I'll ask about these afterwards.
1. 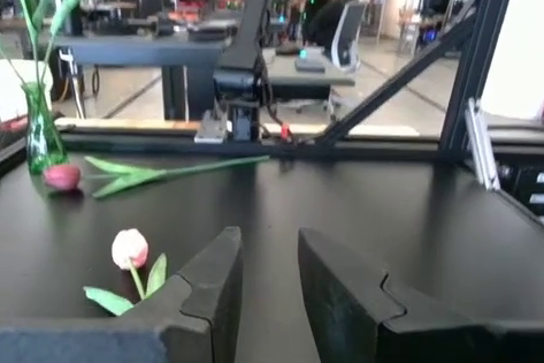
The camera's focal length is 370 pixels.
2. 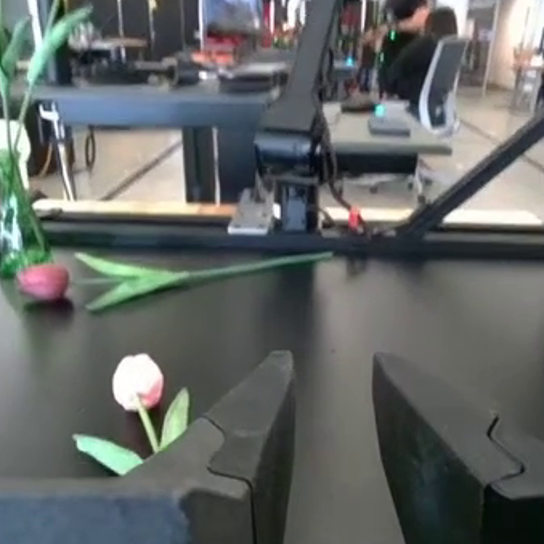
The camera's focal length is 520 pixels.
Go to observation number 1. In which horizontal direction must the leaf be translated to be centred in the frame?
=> right
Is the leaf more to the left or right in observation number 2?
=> left
